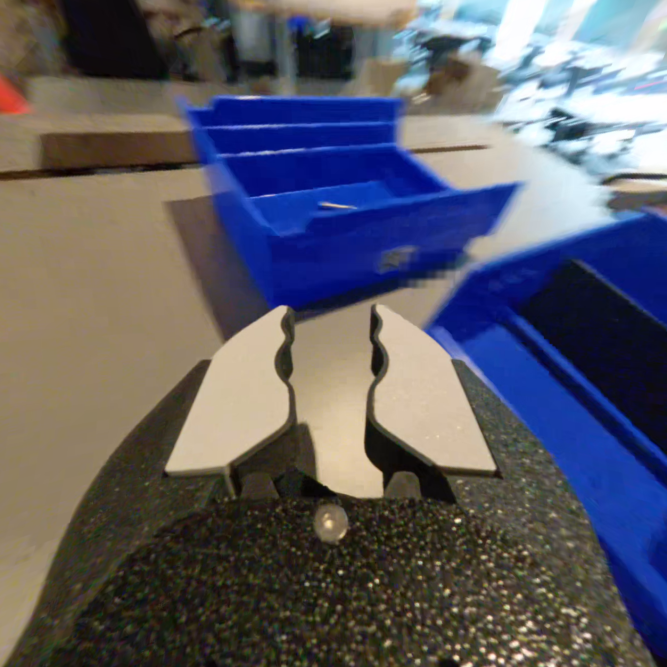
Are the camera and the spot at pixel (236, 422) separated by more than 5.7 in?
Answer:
Nope
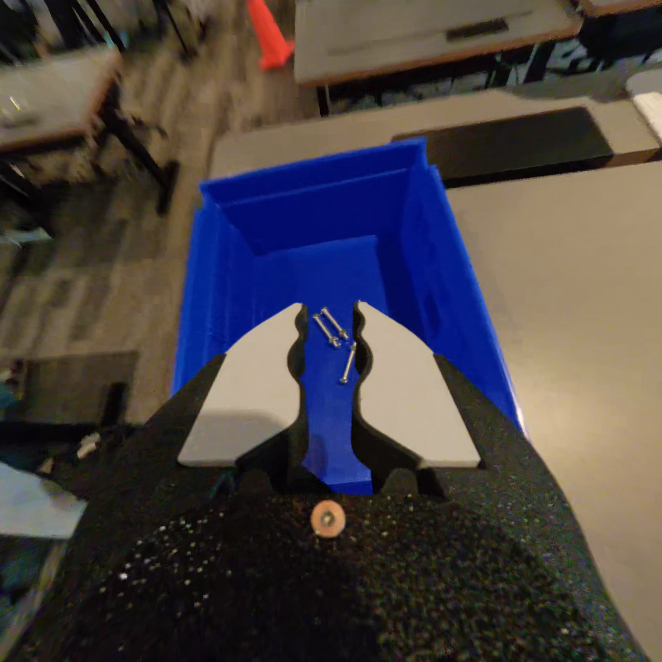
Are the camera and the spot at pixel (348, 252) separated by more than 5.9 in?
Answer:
Yep
